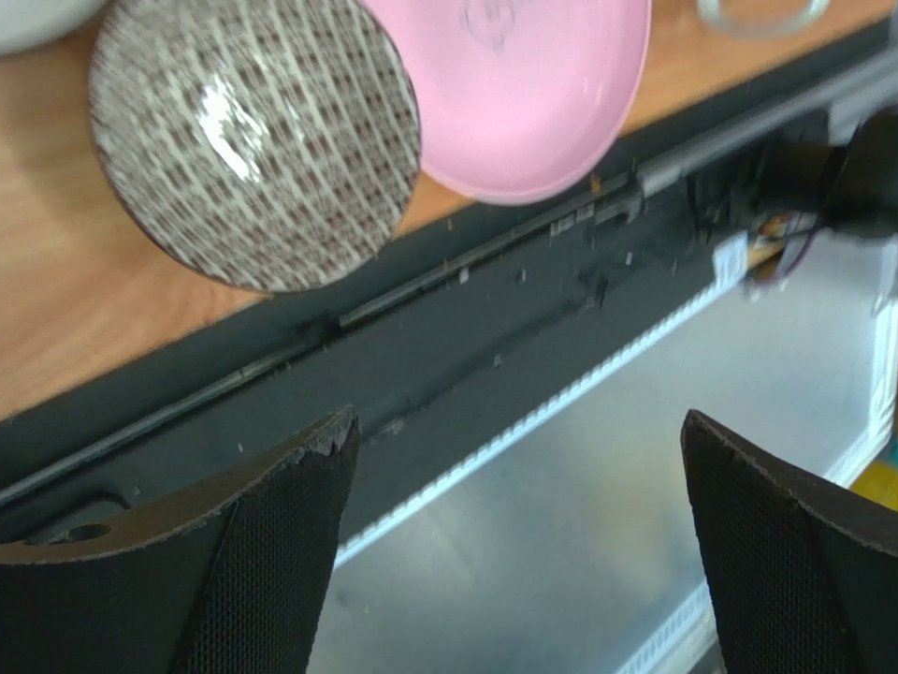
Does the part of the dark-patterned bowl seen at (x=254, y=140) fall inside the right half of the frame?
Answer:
No.
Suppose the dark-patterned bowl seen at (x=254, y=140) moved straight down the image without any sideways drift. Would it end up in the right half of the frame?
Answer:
No.
